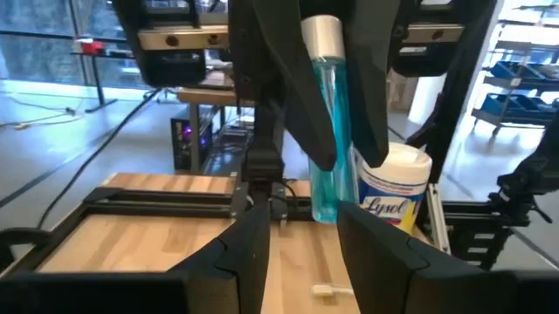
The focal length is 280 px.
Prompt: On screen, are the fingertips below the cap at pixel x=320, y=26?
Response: Yes.

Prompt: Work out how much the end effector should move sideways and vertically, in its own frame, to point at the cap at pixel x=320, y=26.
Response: Shift 0.007 meters right and 0.068 meters up.

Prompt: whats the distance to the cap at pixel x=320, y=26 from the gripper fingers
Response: I estimate 0.078 meters.

